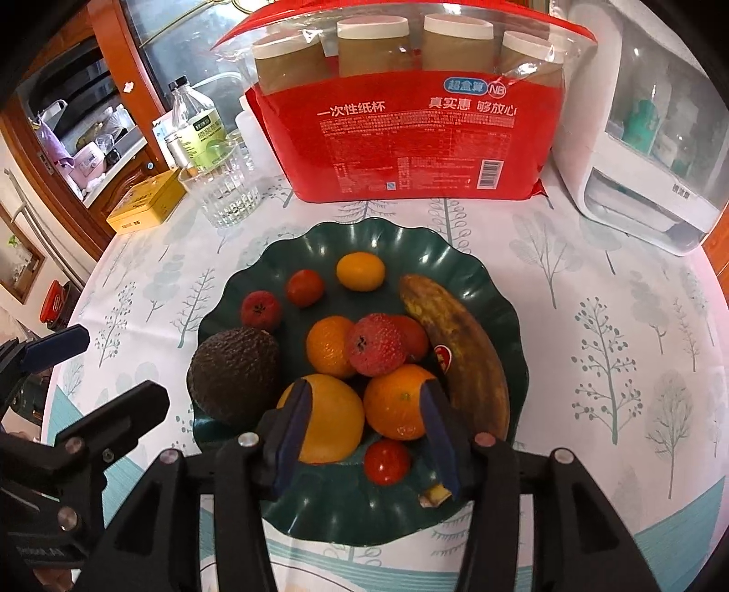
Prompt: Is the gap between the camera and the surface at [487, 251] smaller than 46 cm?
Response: yes

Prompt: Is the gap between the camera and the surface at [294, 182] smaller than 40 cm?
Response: yes

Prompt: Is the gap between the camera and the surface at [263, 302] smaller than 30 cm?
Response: yes

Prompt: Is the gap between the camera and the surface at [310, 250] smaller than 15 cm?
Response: no

